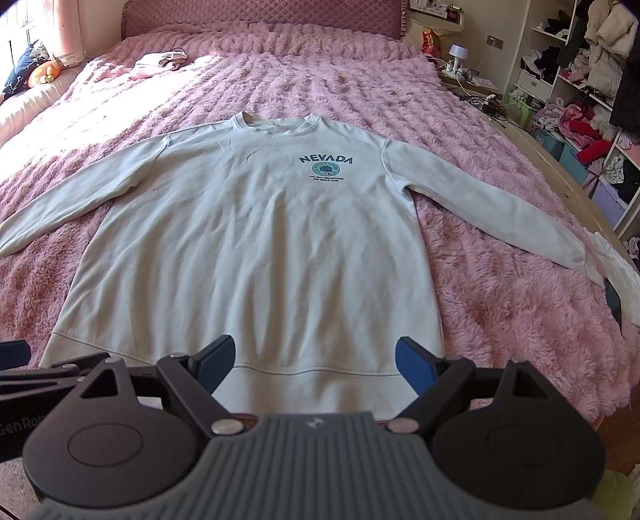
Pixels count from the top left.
### Let me know whether the pink fluffy bedspread at x=500, y=304 is farther from the camera than 16 centimetres. True or false?
True

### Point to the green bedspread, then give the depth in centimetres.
Not in this picture

### Of point x=560, y=285 and point x=288, y=348, which lies nearer to the camera?
point x=288, y=348

### depth from camera for the small pink garment at x=160, y=60
[centimetres] Roughly is fine. Digits only.
106

